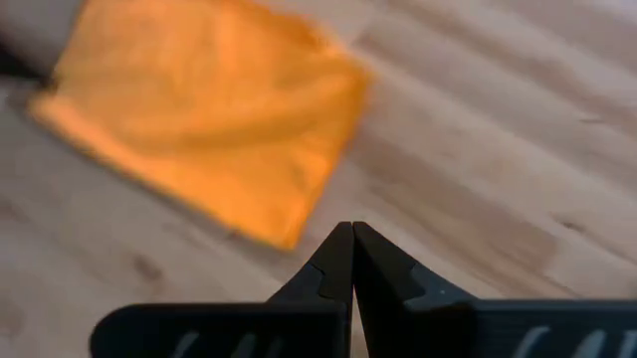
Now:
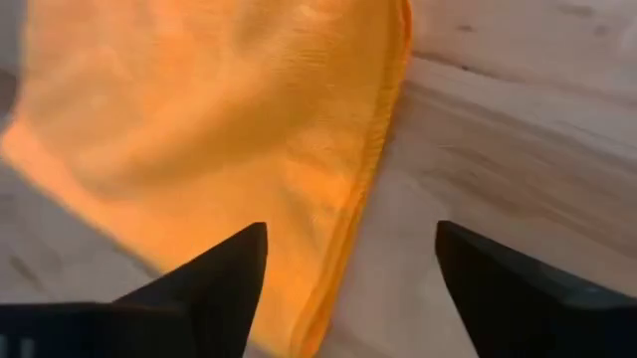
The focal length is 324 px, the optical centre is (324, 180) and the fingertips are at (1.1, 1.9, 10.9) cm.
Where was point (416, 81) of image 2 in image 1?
[365, 125]
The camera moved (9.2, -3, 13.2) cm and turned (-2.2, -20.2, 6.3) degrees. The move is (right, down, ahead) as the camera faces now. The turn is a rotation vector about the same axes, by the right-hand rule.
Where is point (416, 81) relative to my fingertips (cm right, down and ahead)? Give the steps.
Match in image 1: (365, 125)
Lens distortion: small
Corrected for the turn = (365, 125) rotated by (2.2, 20.2, -6.3) degrees = (484, 93)
Disparity in x = 484 − 416 = 68 px
Pixels from centre = 484 − 324 = 160 px
Depth = (focal length × move right − pixels from centre × move ahead) / disparity = (324 × 9.2 − 160 × 13.2) / 68 = (2980.8 − 2112) / 68 = 868.8 / 68 = 12.8 cm
Right of the camera = (x − centre x) × depth / focal length = (416 − 324) × 12.8 / 324 = 3.6 cm
Down from the camera = (y − centre y) × depth / focal length = (81 − 180) × 12.8 / 324 = -3.9 cm
Offset = (right, down, depth) − fingertips = (3.6, -3.9, 12.8) − (1.1, 1.9, 10.9) = (2.5, -5.8, 1.9) cm
Is that point where the fingertips would close? no
